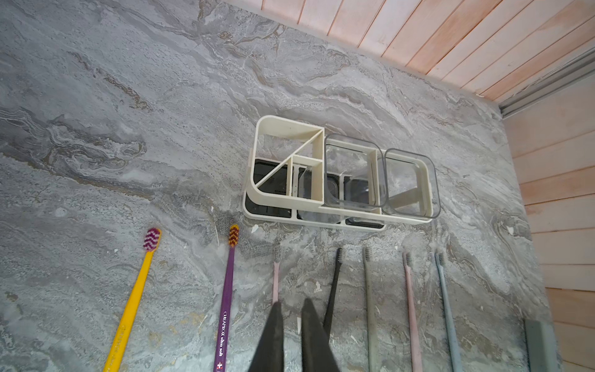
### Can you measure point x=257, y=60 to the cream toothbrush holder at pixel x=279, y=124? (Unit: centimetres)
21cm

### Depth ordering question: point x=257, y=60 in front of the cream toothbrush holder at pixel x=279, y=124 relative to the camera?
Nope

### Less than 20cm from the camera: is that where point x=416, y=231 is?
Nope

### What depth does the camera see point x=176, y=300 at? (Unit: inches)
9in

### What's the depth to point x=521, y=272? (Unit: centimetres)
42cm

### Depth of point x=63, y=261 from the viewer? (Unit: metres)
0.22m

